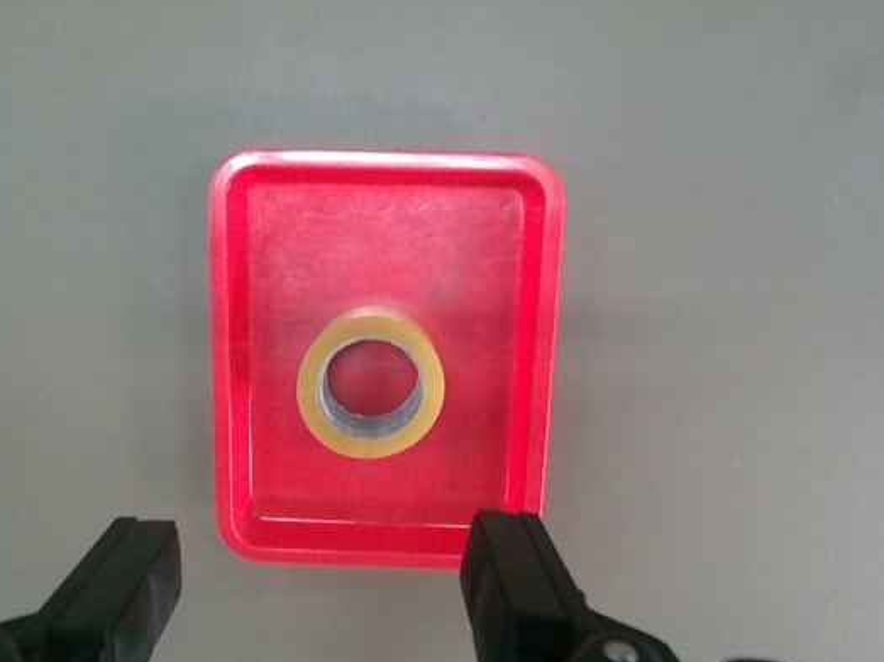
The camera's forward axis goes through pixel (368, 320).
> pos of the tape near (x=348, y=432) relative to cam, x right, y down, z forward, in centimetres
(-1.6, 8.6, 50.8)
